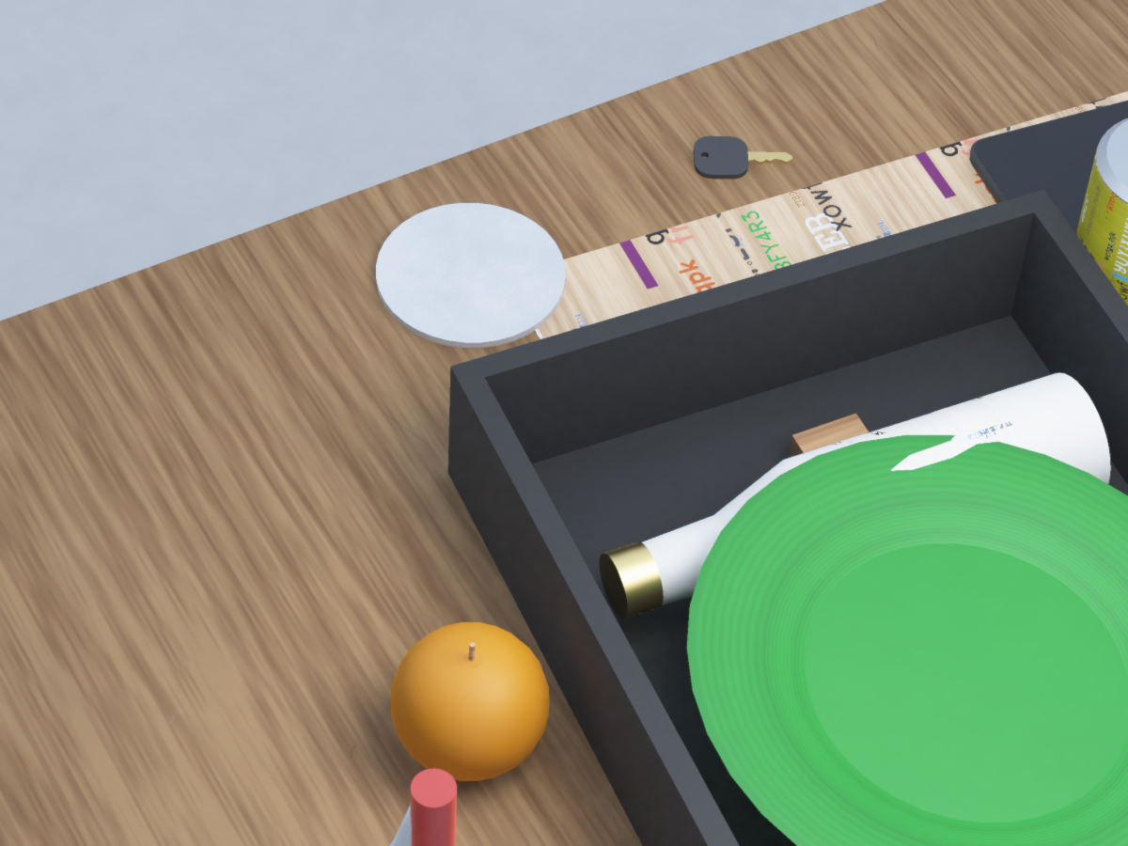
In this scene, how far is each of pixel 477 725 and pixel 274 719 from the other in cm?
10.7

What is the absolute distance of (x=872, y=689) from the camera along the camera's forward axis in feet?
4.343

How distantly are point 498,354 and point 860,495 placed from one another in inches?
6.75

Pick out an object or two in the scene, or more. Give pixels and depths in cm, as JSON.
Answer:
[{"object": "coaster", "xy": [470, 275], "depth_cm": 152.7}]

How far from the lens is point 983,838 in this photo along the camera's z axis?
1.282m

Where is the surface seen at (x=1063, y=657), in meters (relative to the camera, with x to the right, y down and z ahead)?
(0.212, 0.100, 1.345)

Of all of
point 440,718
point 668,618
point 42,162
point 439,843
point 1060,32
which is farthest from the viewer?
point 42,162

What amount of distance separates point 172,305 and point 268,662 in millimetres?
216

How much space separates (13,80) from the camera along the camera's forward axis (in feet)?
8.856

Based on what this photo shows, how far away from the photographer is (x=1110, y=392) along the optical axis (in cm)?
145.2

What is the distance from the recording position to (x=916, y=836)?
1276mm

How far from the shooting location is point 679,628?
1399mm

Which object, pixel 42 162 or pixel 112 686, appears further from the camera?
pixel 42 162

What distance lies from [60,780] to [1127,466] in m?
0.505

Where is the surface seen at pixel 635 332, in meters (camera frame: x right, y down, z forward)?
(0.032, -0.041, 1.414)

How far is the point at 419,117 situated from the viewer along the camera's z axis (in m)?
2.692

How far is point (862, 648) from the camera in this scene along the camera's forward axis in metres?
1.336

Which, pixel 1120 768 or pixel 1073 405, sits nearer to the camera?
pixel 1120 768
